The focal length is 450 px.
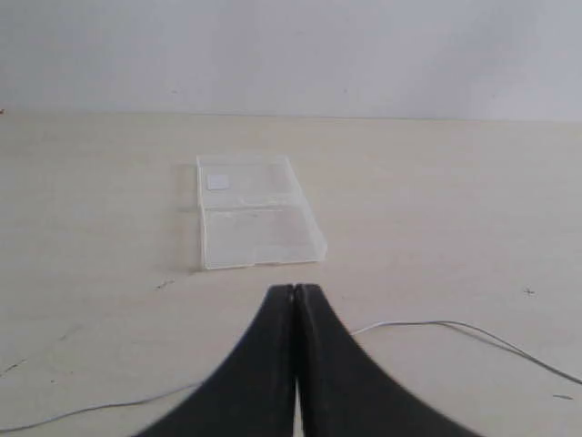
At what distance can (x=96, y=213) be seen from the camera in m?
0.448

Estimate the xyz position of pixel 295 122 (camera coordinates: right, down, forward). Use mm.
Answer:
(9, -115, 680)

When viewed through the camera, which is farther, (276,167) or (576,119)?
(576,119)

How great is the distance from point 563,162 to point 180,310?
570 millimetres

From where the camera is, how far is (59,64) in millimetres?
596

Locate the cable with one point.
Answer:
[455, 326]

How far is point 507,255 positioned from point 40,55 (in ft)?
1.991

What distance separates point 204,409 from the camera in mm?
65

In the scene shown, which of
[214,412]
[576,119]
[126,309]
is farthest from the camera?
[576,119]

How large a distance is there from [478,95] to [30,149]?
64.7cm

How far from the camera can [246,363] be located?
7.9 centimetres

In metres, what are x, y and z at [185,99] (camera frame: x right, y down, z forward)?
(-0.151, -0.143, 0.652)

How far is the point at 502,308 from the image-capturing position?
386mm

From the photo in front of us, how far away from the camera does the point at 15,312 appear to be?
13.32 inches

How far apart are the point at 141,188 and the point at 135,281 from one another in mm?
147

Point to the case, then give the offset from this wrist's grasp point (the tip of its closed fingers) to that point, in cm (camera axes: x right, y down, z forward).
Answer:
(259, 221), offset (-3.2, -0.8, 34.0)

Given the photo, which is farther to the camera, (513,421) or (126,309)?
(126,309)

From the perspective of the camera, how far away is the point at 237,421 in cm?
6.1

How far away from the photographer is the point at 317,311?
99 mm
